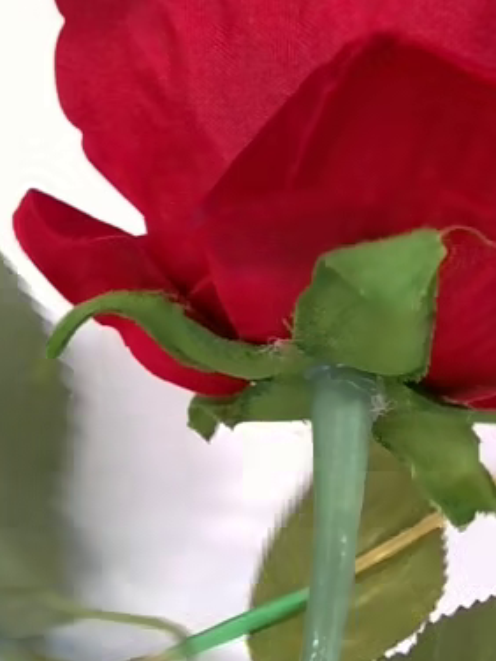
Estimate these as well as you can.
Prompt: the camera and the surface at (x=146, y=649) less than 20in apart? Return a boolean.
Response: true

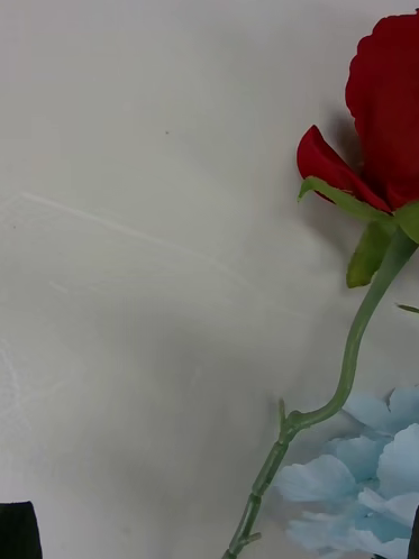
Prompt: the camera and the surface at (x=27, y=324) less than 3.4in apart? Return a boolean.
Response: false

